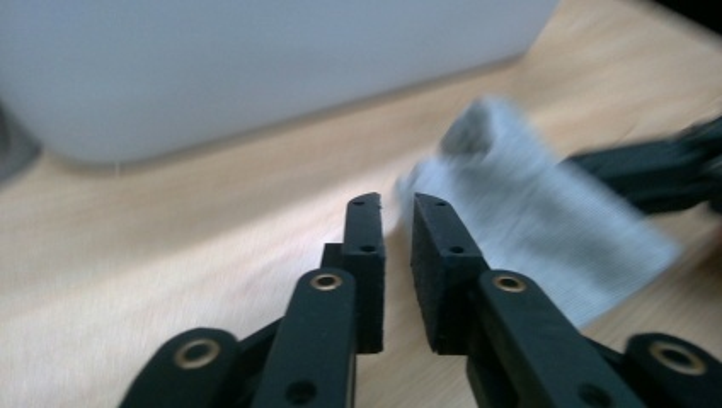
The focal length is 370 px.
Not the pixel distance, the real one: how far is the spot at pixel (269, 247) from the sock seen at (547, 223)? (in metres) 0.11
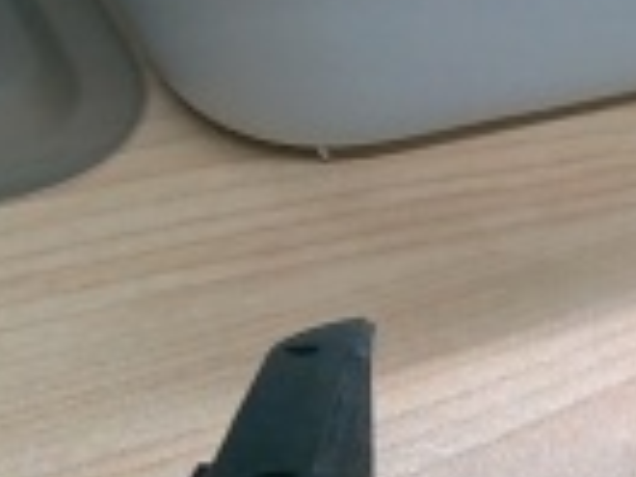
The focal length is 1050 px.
Not the pixel distance, the real one: how far is the spot at pixel (296, 74) from the spot at pixel (108, 252)? (in metres) 0.04
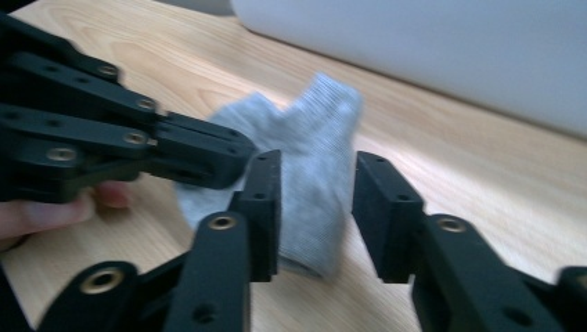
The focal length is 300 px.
Not the pixel distance, the real one: how far is the spot at pixel (305, 147) from the grey sock seen at (312, 166)? (in metres) 0.01
